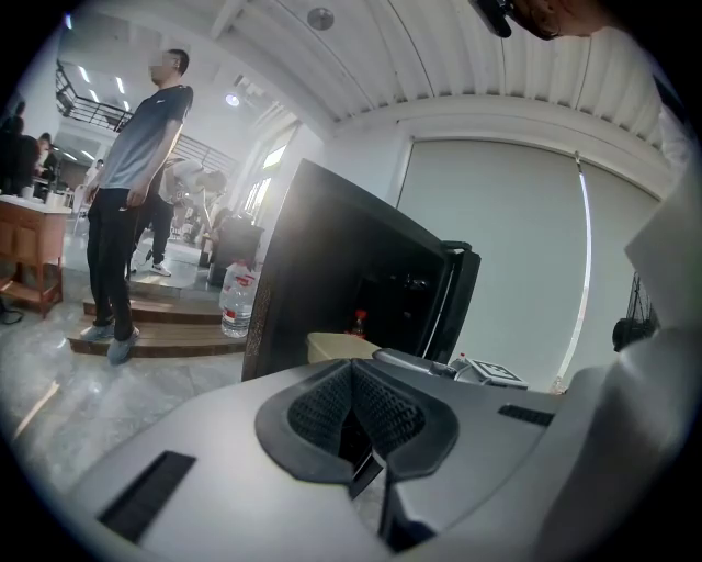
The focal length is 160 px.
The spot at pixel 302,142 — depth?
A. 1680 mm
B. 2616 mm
B
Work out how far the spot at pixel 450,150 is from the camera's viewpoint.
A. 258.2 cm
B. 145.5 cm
B
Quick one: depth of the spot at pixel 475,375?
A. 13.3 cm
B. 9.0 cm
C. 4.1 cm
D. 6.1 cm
A
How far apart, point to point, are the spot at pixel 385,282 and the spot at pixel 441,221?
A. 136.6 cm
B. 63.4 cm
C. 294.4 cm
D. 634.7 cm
A
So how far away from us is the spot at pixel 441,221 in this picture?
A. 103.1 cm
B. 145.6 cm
B
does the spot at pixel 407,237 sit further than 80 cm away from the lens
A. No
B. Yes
A
